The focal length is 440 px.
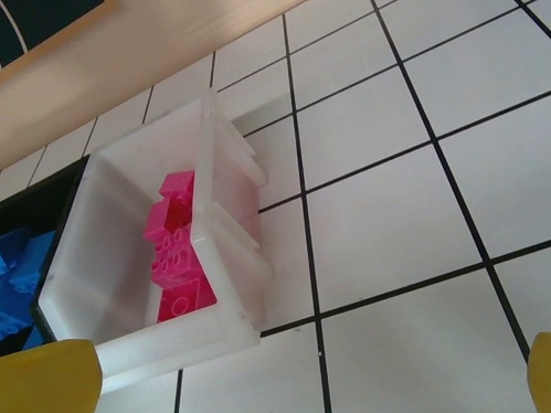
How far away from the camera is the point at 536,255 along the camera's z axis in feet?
0.696

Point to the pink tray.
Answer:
(224, 205)

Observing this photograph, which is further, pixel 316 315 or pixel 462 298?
pixel 316 315

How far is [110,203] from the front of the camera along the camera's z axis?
1.126ft

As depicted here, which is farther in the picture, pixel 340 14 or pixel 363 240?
pixel 340 14

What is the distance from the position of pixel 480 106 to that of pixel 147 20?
418 mm

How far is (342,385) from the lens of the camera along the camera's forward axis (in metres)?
0.226

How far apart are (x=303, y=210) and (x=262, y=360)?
0.108m

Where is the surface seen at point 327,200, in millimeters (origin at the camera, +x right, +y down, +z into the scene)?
(37, -4, 308)

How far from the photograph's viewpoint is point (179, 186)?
0.351m

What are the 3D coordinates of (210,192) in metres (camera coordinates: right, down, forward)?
(-0.037, -0.008, 0.252)

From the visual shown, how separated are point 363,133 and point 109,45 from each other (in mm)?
388

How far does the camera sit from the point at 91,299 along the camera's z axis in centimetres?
29.1

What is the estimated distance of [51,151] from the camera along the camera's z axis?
0.637 meters

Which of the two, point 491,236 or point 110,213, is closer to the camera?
point 491,236

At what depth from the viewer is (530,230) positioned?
0.221 meters

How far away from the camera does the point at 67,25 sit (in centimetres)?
54.0

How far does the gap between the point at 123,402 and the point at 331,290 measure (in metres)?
0.160
